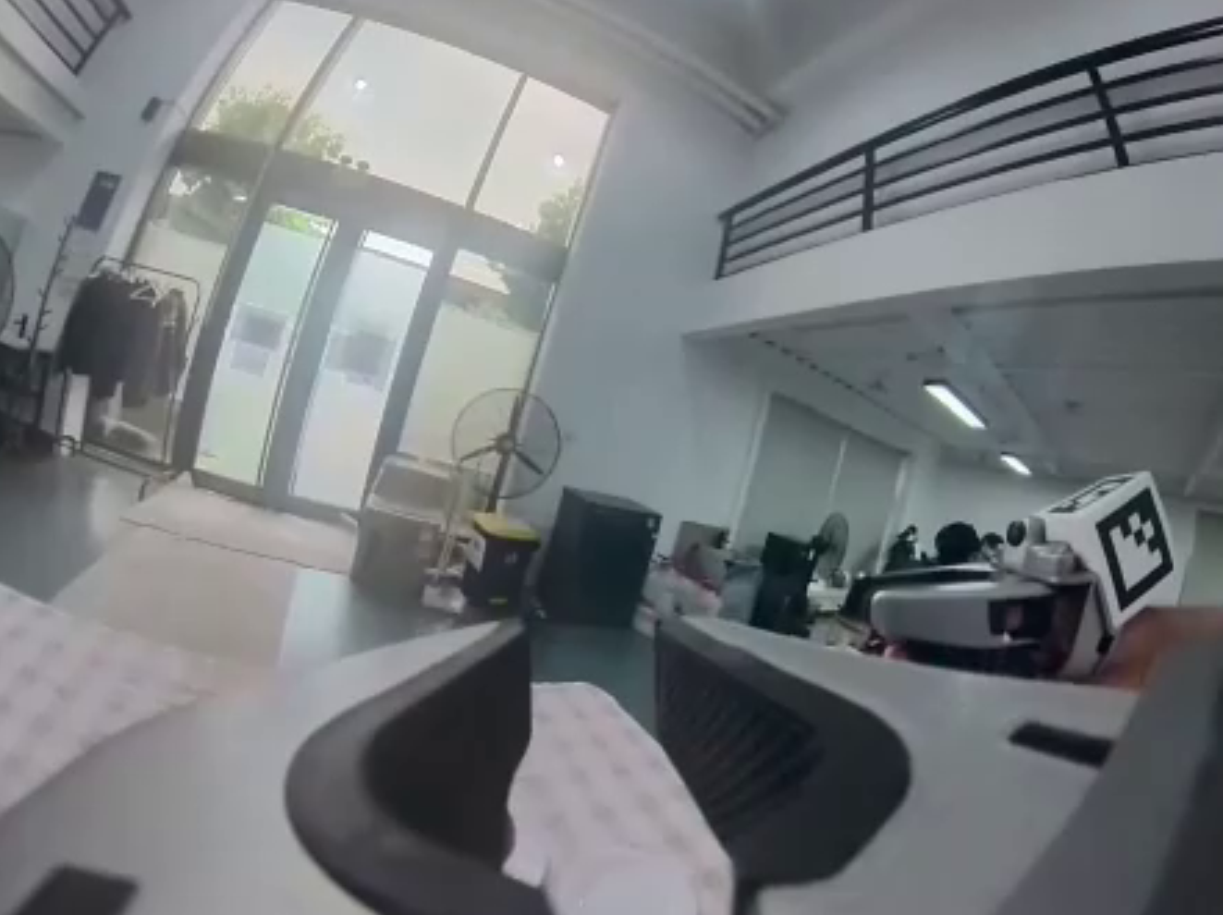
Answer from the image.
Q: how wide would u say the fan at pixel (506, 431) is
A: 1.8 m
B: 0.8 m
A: B
